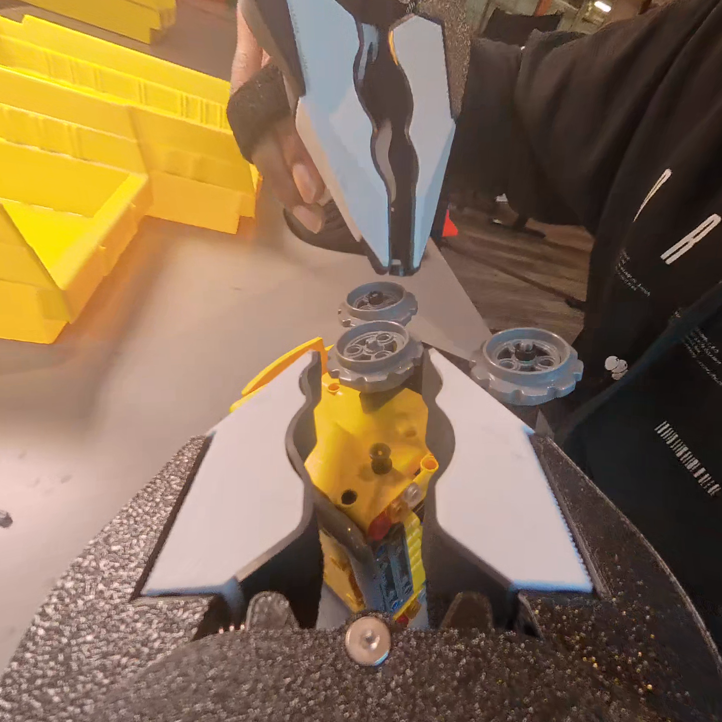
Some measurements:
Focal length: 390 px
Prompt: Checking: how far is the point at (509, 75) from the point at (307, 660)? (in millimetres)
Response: The distance is about 436 millimetres.

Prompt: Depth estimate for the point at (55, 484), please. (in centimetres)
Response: Approximately 20.6 centimetres.

